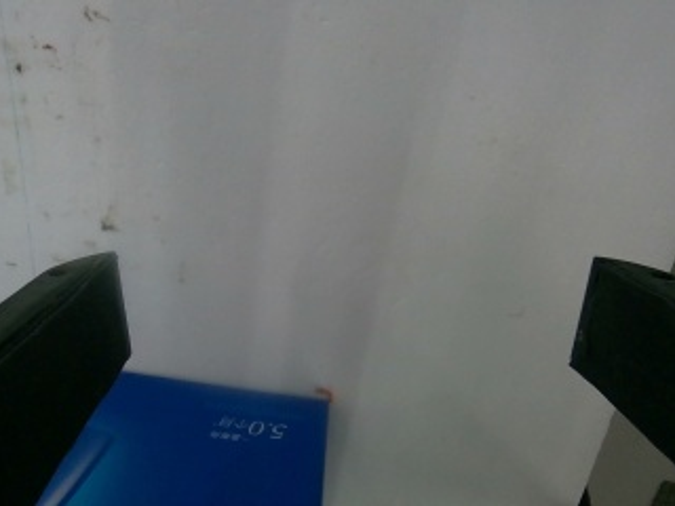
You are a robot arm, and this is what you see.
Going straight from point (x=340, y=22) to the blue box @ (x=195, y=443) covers 7.2 inches.
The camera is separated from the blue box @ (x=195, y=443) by 7.5 inches.
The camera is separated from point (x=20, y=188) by 7.9 inches.
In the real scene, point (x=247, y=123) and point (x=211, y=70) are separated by 1.0 inches, point to point.
